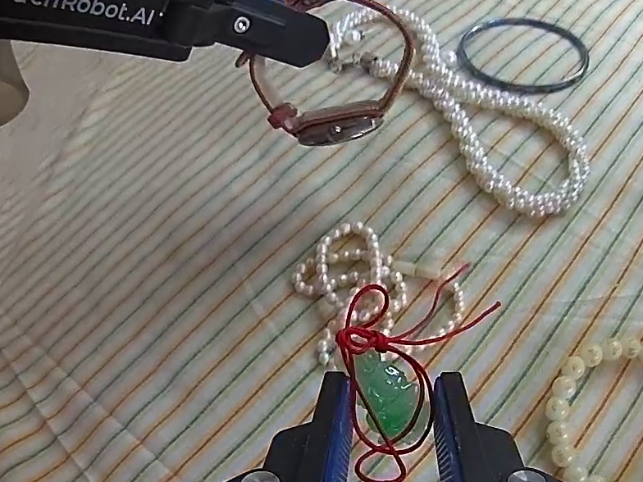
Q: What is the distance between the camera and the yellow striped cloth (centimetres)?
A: 18.3 centimetres
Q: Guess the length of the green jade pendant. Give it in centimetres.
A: 2.1 centimetres
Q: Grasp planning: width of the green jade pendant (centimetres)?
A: 1.3 centimetres
